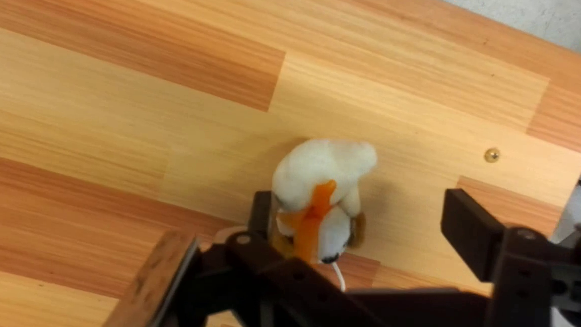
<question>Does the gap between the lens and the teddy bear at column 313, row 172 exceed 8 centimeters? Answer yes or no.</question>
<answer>yes</answer>
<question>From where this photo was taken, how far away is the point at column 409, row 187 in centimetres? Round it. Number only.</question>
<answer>22</answer>
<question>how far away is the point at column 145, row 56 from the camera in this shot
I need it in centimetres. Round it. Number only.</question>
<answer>20</answer>
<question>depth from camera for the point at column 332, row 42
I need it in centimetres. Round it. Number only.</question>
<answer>20</answer>
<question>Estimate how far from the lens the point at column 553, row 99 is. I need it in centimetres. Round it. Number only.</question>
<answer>21</answer>
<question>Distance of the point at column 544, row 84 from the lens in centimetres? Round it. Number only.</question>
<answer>21</answer>
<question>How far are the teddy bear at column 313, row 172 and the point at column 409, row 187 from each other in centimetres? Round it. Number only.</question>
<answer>8</answer>
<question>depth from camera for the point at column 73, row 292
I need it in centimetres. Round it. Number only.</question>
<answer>23</answer>
